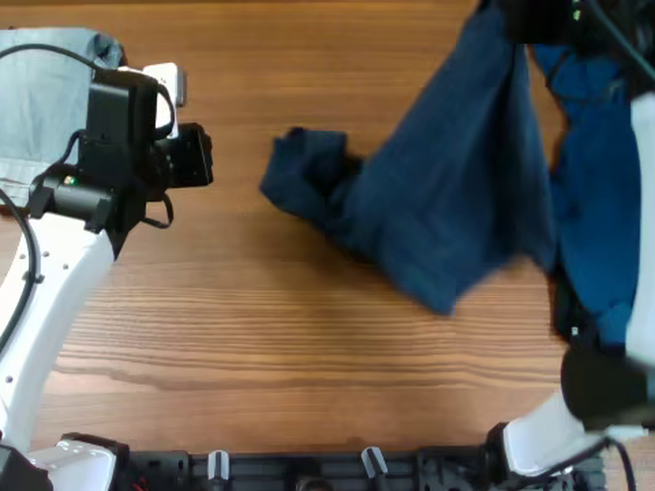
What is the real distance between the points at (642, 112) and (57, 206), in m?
0.439
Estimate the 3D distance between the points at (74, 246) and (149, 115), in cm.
15.3
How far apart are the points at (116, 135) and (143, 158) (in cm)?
6.1
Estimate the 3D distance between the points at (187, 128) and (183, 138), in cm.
1.2
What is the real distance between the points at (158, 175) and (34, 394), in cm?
25.5
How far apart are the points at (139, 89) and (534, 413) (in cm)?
49.7
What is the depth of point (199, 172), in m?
0.668
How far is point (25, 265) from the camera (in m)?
0.471
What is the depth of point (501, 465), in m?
0.700
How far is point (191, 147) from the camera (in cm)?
66.1
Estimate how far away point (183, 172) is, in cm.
67.4
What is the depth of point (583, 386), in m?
0.485
